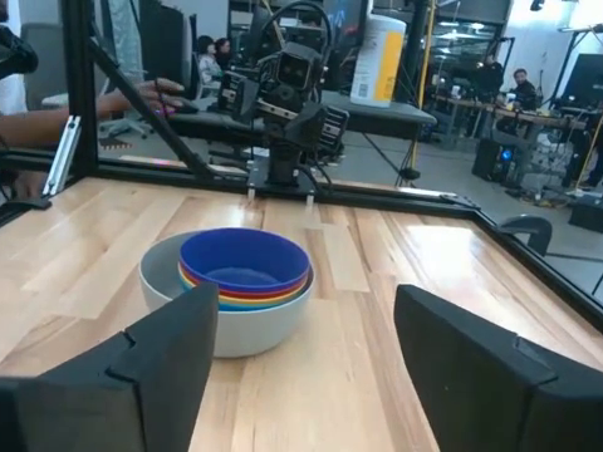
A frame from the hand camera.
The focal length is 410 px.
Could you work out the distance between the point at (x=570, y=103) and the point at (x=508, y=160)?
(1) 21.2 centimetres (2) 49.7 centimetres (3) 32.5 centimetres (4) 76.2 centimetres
4
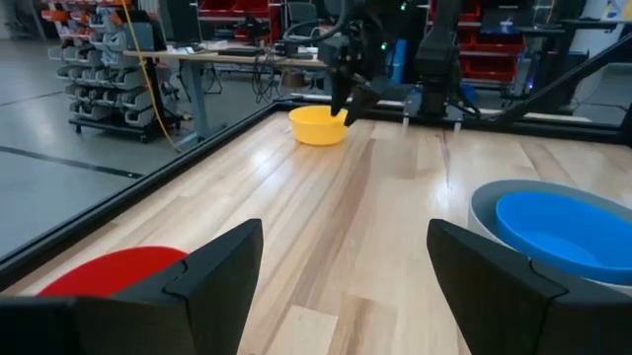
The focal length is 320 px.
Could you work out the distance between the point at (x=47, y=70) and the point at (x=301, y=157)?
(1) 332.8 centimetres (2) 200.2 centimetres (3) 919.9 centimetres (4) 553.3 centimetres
4
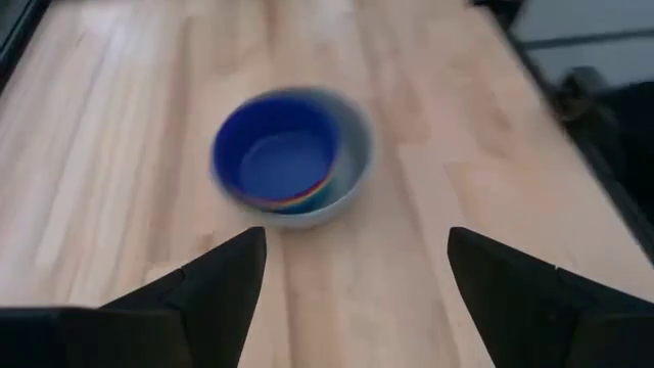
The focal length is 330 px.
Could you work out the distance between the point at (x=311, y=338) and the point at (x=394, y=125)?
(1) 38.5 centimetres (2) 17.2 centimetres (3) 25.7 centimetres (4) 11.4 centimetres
3
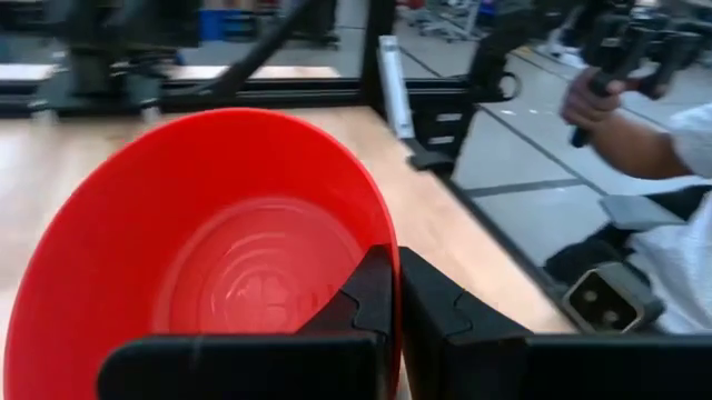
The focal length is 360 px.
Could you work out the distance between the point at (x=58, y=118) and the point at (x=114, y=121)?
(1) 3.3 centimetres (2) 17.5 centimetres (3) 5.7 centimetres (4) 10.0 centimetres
3
